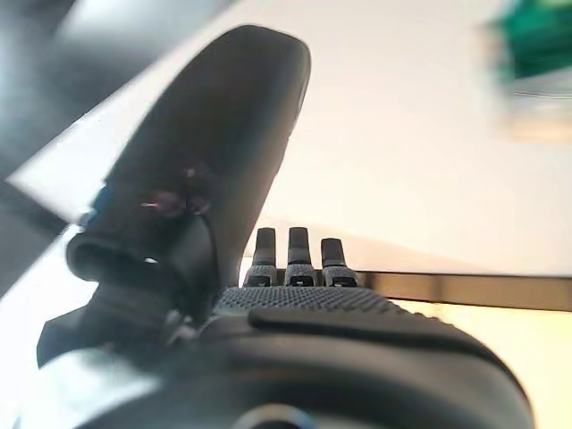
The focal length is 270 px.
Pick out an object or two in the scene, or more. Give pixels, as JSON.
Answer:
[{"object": "can", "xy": [536, 54]}]

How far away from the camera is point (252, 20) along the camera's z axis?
32.5 cm

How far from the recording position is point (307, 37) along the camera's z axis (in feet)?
1.04
